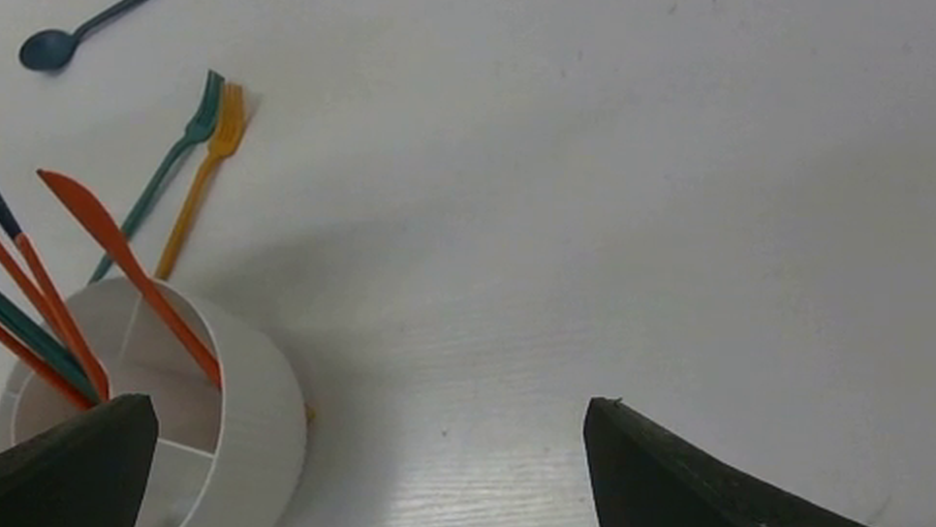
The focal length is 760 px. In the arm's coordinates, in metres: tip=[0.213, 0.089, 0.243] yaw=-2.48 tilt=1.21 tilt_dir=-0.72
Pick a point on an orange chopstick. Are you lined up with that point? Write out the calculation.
Orange chopstick: at (61, 384)
Going straight down, the gripper lands at: (609, 497)
Error right in the image ≈ -0.212 m
Error up in the image ≈ 0.046 m
Image right, in the arm's axes = (cos(yaw), sin(yaw)) = (cos(-2.48), sin(-2.48)) = (-0.789, -0.614)
Image up, in the arm's axes = (-sin(yaw), cos(yaw)) = (0.614, -0.789)
Move = error right × image right + error up × image up = -0.212 × (-0.789, -0.614) + 0.046 × (0.614, -0.789) = (0.196, 0.094) m
Target = tip + move = (0.213, 0.089) + (0.196, 0.094) = (0.409, 0.183) m
Distance to move = √(0.196² + 0.094²) = 0.217 m
Lined up (within 0.02 m)? 0.217 ≥ 0.02, so no
